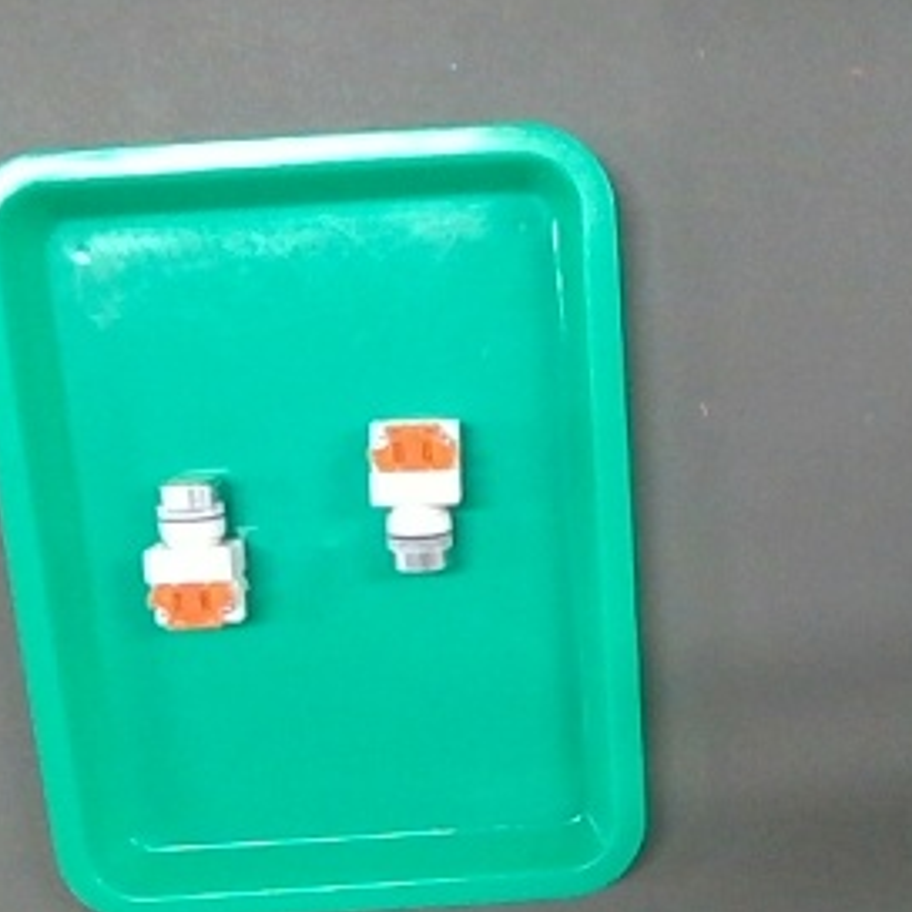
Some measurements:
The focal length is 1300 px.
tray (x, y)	[323, 729]
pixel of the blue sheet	No blue sheet in this image.
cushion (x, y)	Not found.
